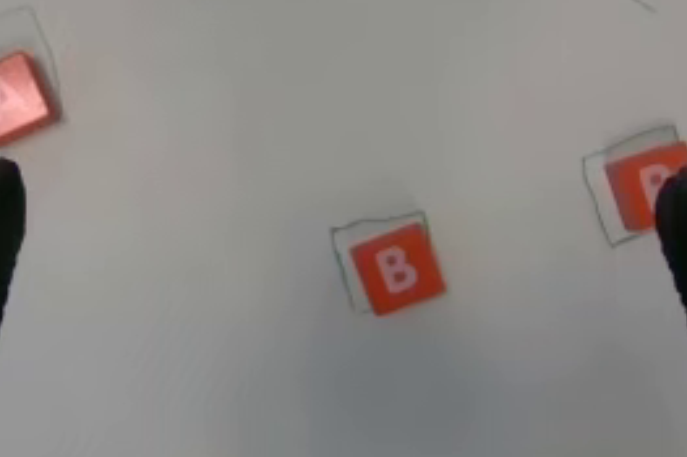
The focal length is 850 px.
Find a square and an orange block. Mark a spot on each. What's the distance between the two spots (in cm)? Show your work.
Square: at (9, 105), depth ~ 33.9 cm
Orange block: at (398, 267), depth ~ 33.8 cm
Offset in the image plane ~ 16.9 cm
Depth offset = 33.9 - 33.8 = 0.1 cm
Distance = sqrt(offset in the image plane**2 + depth offset**2) = sqrt(16.9**2 + 0.1**2) = 16.9 cm
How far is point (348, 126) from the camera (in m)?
0.35
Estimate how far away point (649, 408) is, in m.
0.35
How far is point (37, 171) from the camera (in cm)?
35.4
